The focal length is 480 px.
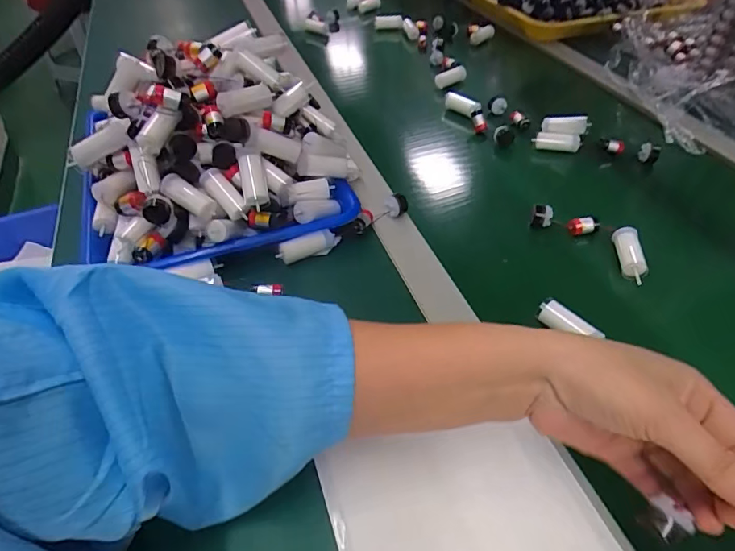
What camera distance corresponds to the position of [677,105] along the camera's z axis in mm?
612

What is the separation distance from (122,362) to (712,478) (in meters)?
0.272

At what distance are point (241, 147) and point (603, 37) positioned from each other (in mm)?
765

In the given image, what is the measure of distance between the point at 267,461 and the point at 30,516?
107 millimetres

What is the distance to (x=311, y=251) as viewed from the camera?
445 mm

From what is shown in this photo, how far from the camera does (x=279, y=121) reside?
1.406ft

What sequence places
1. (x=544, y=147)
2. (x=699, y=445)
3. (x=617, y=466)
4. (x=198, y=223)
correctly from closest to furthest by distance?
1. (x=699, y=445)
2. (x=617, y=466)
3. (x=198, y=223)
4. (x=544, y=147)

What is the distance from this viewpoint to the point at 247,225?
16.96 inches

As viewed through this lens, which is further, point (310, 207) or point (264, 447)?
point (310, 207)

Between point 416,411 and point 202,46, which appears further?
point 202,46

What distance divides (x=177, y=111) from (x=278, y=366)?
258 mm

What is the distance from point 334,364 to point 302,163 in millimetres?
263

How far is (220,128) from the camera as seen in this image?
41.2 centimetres

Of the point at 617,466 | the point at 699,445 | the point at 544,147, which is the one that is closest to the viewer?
the point at 699,445

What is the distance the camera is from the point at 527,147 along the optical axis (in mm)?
603

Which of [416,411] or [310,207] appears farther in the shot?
[310,207]

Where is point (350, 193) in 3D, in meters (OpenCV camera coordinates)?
(-0.016, -0.081, 0.473)

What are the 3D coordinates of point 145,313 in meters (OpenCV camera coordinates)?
(-0.118, 0.020, 0.254)

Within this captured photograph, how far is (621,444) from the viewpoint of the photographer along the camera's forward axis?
0.266 m

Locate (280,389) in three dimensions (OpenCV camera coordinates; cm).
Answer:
(-4.6, 6.0, 25.4)

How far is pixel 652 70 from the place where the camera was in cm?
65.5

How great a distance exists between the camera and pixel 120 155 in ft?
1.397

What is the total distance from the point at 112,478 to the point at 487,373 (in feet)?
0.598
